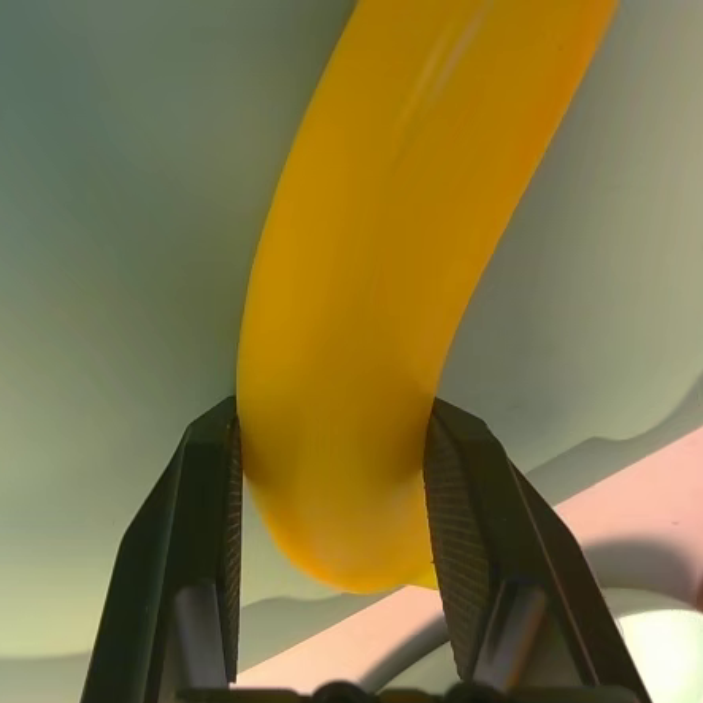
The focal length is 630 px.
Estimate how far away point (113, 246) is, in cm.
10.6
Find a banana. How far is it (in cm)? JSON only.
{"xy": [440, 102], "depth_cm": 9.2}
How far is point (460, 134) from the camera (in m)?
0.10
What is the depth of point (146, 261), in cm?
10.9
